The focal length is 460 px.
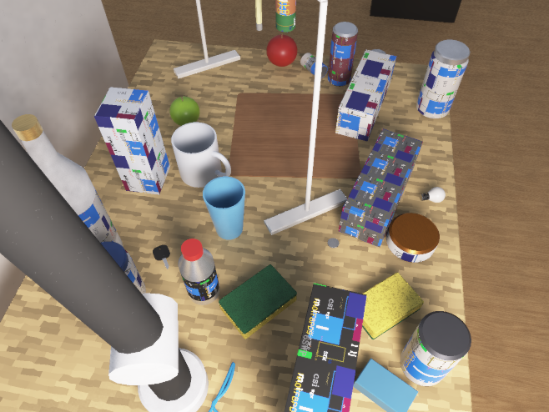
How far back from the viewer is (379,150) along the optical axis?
848 millimetres

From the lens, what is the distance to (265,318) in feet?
2.321

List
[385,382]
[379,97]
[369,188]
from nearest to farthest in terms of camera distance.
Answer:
[385,382] < [369,188] < [379,97]

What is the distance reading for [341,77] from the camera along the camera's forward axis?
41.12 inches

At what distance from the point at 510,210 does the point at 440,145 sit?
0.922m

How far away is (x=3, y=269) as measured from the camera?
0.904 m

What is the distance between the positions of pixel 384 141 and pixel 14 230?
693mm

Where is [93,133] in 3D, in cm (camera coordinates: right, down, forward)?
(-45.9, -18.5, 118.0)

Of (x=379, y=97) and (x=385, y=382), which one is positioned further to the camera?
(x=379, y=97)

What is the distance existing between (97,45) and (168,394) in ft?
2.923

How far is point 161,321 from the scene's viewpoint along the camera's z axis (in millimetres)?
500

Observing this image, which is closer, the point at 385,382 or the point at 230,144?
the point at 385,382

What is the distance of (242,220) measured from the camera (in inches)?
31.43

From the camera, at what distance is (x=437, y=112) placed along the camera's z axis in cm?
98.0

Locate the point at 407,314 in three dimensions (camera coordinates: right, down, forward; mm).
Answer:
(205, 166, 711)

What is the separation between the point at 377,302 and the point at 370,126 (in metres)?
0.374

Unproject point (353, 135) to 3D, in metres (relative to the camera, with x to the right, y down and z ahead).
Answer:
(0.163, -0.146, 0.960)

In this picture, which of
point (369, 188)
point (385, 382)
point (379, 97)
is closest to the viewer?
point (385, 382)

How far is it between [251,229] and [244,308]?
0.166 meters

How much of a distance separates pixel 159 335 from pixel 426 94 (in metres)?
0.743

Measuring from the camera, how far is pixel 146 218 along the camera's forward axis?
85.0 centimetres

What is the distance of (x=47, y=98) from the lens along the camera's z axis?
38.32 inches
